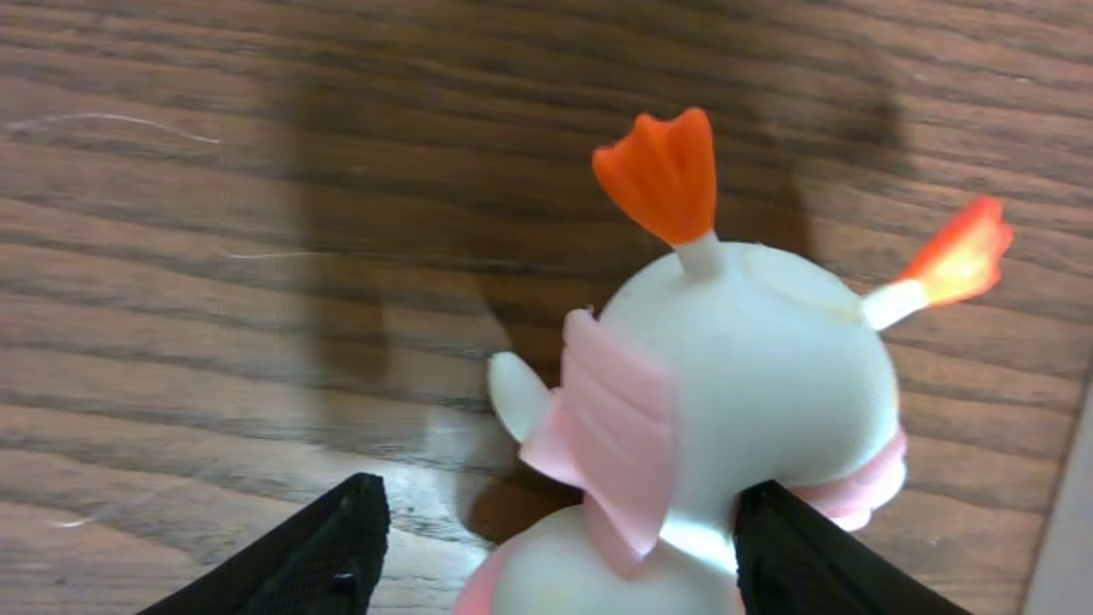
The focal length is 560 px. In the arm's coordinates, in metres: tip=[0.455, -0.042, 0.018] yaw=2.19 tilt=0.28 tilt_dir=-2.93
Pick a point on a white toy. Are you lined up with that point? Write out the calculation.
White toy: pixel (726, 392)
Spot straight below the gripper: (539, 476)
Offset right in the image ≈ 0.028 m
Offset up in the image ≈ 0.022 m
Image right, in the arm's axes = (cos(yaw), sin(yaw)) = (cos(2.19), sin(2.19)) = (-0.580, 0.814)
Image up, in the arm's axes = (-sin(yaw), cos(yaw)) = (-0.814, -0.580)
Move = offset right × image right + offset up × image up = 0.028 × (-0.580, 0.814) + 0.022 × (-0.814, -0.580) = (-0.034, 0.010) m
Target = tip + move = (0.455, -0.042) + (-0.034, 0.010) = (0.421, -0.032) m
Length of the move = √((-0.034)² + 0.010²) = 0.035 m
Lined up (within 0.02 m)? 0.035 ≥ 0.02, so no
